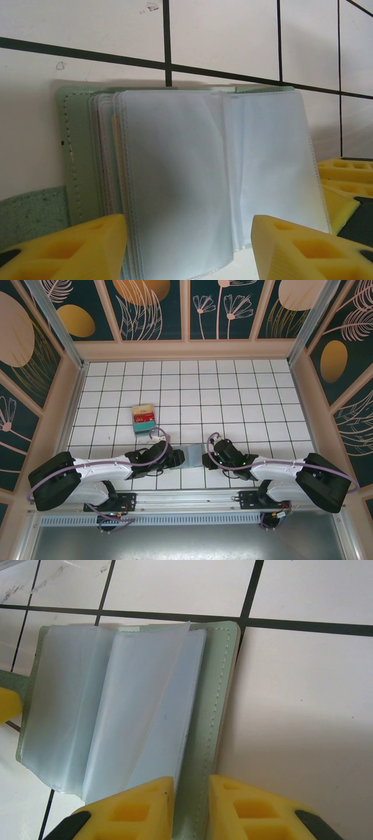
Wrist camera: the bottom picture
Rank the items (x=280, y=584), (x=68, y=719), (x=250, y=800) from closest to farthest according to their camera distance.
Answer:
(x=250, y=800) < (x=280, y=584) < (x=68, y=719)

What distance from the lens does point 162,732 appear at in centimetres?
10.5

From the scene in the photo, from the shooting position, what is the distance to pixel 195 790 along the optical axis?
0.10 metres

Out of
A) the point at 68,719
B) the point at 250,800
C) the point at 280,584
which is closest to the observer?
the point at 250,800

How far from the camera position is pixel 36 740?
0.15 meters

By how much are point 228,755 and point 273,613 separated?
62mm

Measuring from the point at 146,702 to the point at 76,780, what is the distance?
2.55 inches

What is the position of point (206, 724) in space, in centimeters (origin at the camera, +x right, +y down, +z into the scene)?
(0.8, 0.9, 9.6)

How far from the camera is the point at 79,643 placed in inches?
5.46

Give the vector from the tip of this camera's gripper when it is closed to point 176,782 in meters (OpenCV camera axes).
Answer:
(-0.006, -0.001, 0.004)

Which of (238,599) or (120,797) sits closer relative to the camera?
(120,797)

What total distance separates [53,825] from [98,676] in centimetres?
10.4

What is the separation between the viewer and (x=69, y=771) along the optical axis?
13.0 cm

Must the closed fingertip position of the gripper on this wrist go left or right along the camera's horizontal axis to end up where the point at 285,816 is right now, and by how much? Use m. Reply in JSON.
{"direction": "right", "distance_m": 0.024}

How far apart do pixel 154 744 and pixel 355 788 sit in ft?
0.26

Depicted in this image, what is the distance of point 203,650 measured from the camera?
0.325 ft

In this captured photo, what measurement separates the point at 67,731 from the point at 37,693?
4.6 cm

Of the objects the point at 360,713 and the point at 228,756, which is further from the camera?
the point at 228,756

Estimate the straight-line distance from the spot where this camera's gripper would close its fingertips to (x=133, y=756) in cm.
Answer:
3.5

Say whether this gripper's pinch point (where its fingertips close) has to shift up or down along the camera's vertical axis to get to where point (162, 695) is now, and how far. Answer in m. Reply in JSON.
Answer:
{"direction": "up", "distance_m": 0.038}

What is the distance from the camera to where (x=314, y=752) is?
0.08 metres

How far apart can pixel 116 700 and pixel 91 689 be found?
0.02 meters

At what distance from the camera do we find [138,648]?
11.8 cm

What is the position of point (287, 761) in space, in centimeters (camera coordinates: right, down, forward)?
(3.8, 2.2, 8.6)

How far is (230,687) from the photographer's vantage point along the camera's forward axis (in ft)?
0.33

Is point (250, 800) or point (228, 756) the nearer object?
point (250, 800)

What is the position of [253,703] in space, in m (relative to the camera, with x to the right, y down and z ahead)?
(0.028, 0.000, 0.095)
